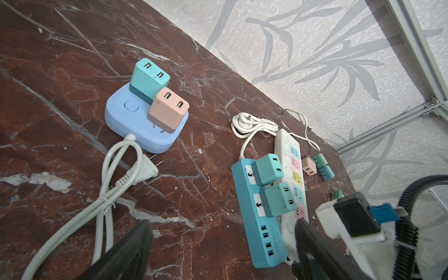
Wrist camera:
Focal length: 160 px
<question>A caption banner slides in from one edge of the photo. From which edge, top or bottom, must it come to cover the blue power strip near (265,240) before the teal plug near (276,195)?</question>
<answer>Bottom</answer>
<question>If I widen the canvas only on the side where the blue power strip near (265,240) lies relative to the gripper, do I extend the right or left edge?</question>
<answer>Right</answer>
